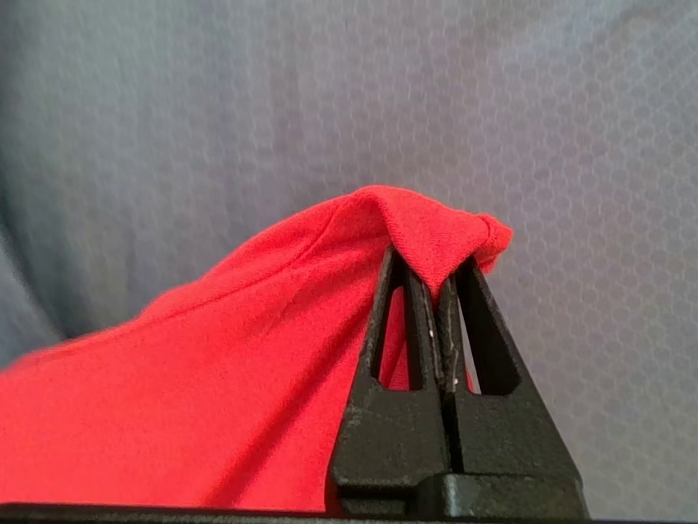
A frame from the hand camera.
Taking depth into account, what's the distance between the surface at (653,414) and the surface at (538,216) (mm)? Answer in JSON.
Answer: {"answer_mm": 95}
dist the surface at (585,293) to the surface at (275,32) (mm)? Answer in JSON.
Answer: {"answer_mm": 173}
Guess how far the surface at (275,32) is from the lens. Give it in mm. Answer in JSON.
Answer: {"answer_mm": 205}
